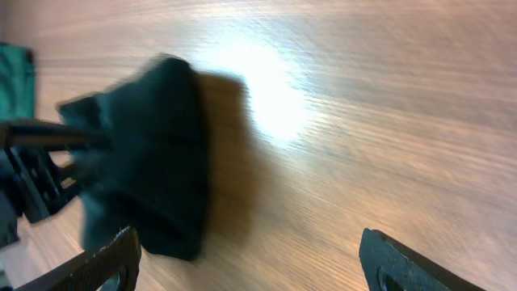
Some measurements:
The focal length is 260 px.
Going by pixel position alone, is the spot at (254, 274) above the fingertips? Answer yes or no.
No.
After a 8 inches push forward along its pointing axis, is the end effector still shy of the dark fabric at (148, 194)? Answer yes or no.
No
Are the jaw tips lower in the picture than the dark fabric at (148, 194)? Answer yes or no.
Yes.
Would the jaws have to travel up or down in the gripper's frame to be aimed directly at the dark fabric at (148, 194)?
Go down.
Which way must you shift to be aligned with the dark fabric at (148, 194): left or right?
Hmm, left.
